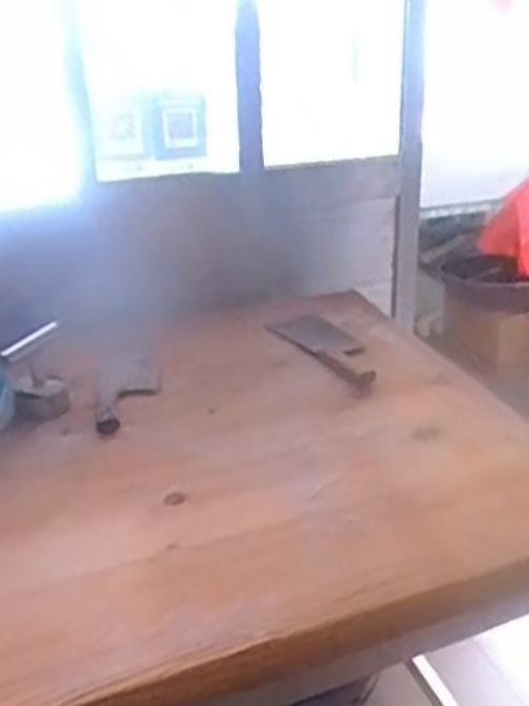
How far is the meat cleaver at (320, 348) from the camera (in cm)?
141.2
